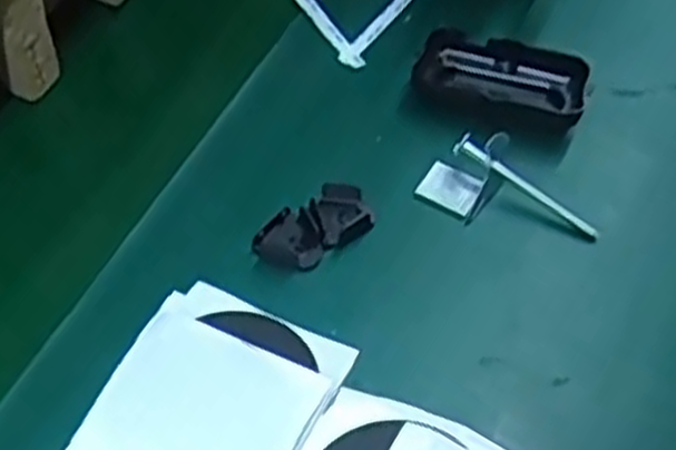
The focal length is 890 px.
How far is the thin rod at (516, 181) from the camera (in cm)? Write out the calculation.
Endpoints: (456, 141), (597, 233)
Actual span ~ 10.1 cm
Span in the image = sqrt((597 - 456)**2 + (233 - 141)**2) = 168 px
Distance = focal length * actual span / span in the image = 890 * 10.1 / 168 = 53.5 cm
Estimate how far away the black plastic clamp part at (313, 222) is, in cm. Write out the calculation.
Endpoints: (258, 257), (361, 191)
Actual span ~ 7.3 cm
Span in the image = sqrt((361 - 258)**2 + (257 - 191)**2) = 122 px
Distance = focal length * actual span / span in the image = 890 * 7.3 / 122 = 53.3 cm
